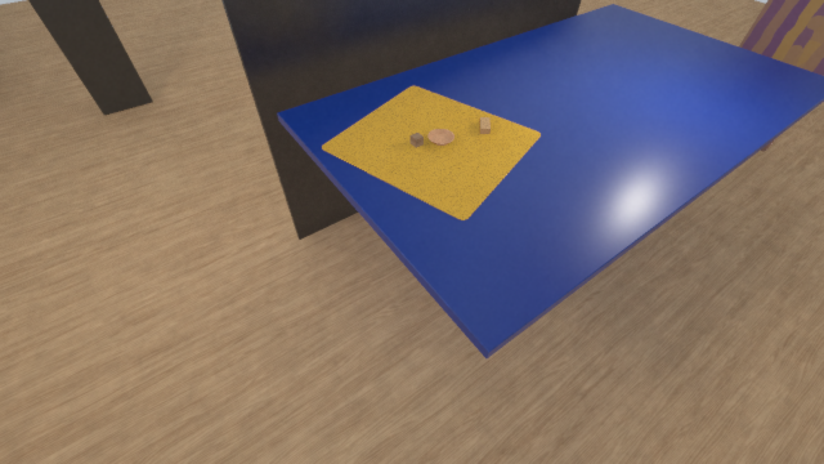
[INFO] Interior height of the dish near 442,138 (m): 0.010
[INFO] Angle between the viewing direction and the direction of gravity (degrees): 42
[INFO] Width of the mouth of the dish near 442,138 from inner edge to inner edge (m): 0.060
